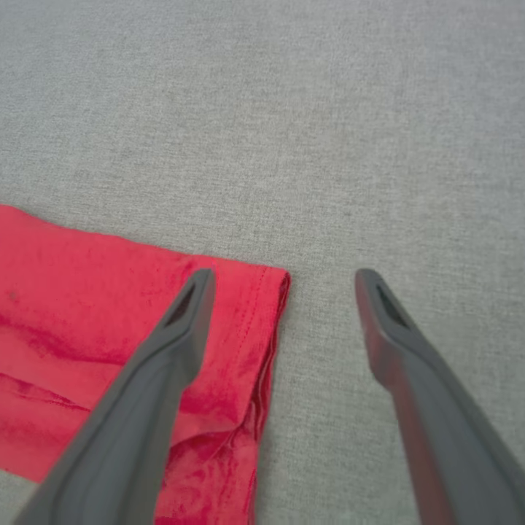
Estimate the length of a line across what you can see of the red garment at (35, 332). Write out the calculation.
Actual size ~ 14.0 cm
Opposite edges: (3, 468), (61, 227)
Size in the image = sqrt((61 - 3)**2 + (468 - 227)**2) = 248 px
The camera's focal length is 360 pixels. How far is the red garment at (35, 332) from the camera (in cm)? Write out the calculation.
Distance from the camera = focal length * actual size / size in the image = 360 * 14.0 / 248 = 20.3 cm
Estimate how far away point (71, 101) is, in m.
0.273
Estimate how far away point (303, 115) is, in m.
0.227
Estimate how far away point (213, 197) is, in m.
0.217
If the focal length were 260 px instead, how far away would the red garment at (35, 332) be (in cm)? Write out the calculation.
Distance from the camera = focal length * actual size / size in the image = 260 * 14.0 / 248 = 14.7 cm
